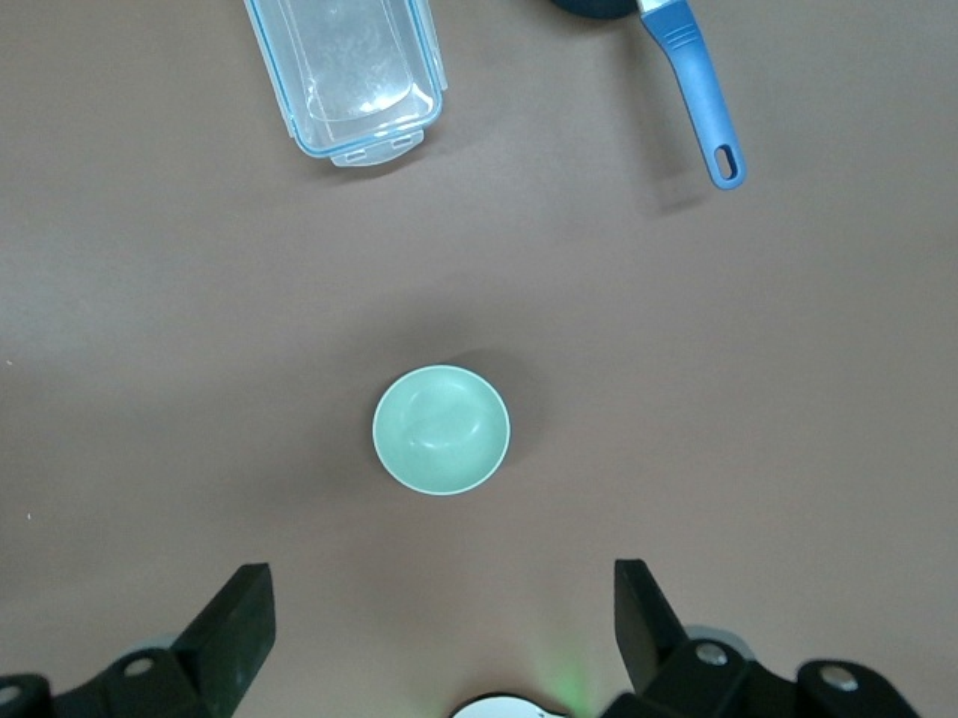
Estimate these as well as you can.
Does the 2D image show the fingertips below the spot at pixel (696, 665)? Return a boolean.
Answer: False.
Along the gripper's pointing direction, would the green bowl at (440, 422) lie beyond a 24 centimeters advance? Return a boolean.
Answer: True
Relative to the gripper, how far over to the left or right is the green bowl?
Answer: 2.9 centimeters to the left.
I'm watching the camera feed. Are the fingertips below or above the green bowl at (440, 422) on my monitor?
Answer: Below.
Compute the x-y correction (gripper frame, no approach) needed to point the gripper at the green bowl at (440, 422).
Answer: 2.9 centimeters to the left and 5.7 centimeters down.
